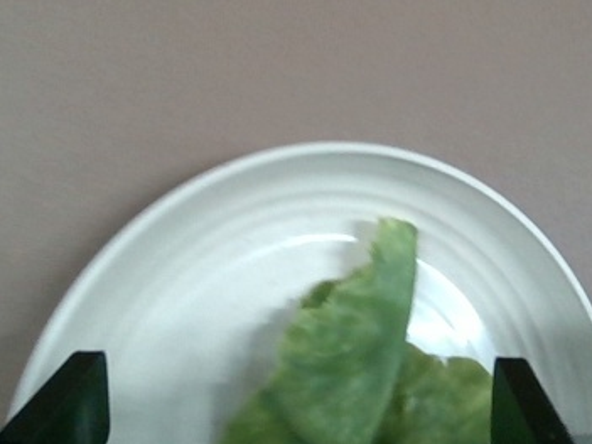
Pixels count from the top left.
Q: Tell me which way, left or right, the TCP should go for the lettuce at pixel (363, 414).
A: Right.
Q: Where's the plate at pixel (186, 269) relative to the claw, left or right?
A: Left.
